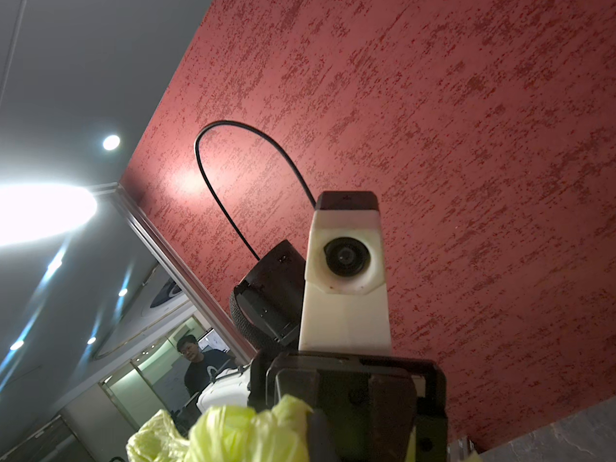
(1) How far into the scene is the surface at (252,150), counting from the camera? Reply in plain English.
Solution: 0.680 metres or so.
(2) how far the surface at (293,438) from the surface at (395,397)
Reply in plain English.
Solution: Close to 0.076 metres.
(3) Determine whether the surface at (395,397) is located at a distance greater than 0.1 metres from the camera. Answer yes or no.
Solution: Yes.
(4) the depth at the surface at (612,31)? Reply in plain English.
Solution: Close to 0.462 metres.
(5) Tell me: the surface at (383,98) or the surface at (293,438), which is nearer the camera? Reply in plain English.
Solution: That would be the surface at (293,438).
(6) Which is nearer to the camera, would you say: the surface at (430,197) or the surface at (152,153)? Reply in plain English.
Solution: Looks like the surface at (430,197).
